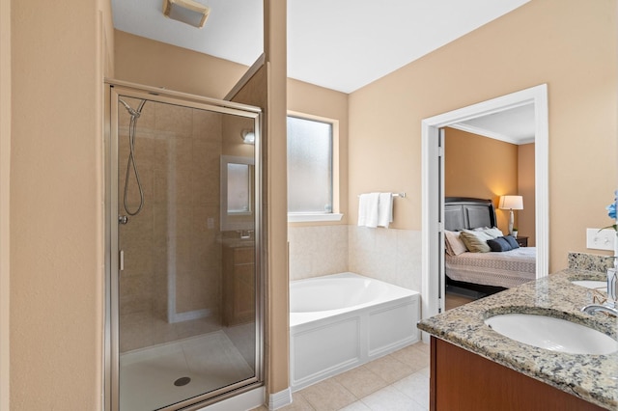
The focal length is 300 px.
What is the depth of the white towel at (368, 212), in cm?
324.0
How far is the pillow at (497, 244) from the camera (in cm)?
412.9
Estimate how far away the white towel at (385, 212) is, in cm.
307.4
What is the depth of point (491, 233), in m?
4.666
